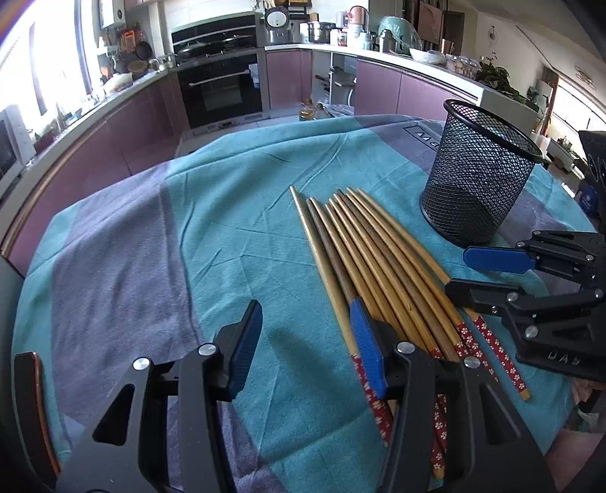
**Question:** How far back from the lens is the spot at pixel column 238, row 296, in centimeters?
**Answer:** The camera is 13.8 centimeters from the spot at pixel column 238, row 296.

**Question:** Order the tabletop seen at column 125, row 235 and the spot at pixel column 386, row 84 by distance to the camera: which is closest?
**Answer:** I'd say the tabletop seen at column 125, row 235.

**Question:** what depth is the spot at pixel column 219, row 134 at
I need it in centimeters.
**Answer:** Somewhere near 192.3 centimeters.

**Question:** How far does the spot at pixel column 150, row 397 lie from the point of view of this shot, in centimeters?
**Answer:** It's about 5.0 centimeters away.

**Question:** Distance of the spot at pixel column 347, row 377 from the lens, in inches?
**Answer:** The camera is 4.2 inches from the spot at pixel column 347, row 377.

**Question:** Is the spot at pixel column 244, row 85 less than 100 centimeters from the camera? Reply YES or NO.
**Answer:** NO

